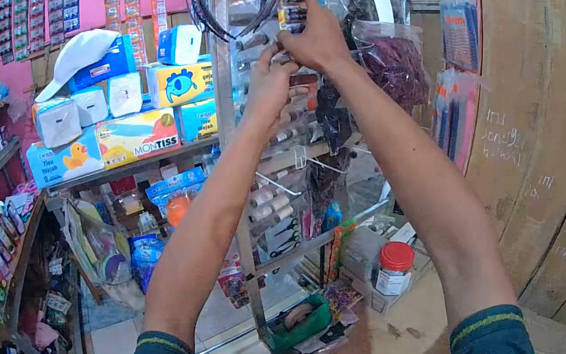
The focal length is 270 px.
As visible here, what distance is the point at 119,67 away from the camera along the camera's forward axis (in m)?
0.54

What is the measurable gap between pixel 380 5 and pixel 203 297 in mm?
515

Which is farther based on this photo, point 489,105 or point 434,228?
point 489,105

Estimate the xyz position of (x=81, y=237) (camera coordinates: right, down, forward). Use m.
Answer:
(-0.533, 0.177, 0.559)

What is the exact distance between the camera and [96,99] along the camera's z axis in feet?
1.69

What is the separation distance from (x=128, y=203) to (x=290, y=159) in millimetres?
645

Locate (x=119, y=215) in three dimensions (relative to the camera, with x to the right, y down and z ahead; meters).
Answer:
(-0.626, 0.166, 0.899)

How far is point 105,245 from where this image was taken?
0.62m

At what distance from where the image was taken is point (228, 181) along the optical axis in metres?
0.30

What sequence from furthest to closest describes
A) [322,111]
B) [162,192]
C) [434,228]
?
[162,192]
[322,111]
[434,228]

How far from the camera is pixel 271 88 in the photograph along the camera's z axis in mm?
315

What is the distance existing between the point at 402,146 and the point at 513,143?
61.8 cm

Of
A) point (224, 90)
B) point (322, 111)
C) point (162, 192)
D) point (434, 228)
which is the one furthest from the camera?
point (162, 192)

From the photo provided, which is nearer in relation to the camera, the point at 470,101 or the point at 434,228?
the point at 434,228

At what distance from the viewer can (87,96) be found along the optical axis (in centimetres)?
49.6

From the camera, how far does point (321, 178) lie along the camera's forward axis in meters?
0.65

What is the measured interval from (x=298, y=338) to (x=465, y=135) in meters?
0.74

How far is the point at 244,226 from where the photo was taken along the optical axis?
544 mm

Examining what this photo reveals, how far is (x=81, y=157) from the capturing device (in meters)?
0.48

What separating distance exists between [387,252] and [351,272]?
17.1cm

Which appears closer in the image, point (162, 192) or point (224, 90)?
point (224, 90)

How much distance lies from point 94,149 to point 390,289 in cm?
82.8

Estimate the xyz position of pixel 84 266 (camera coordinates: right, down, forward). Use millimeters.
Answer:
(-555, 269, 582)
